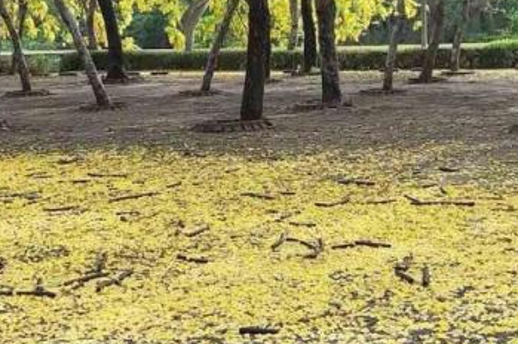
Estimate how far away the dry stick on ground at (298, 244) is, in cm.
575.4
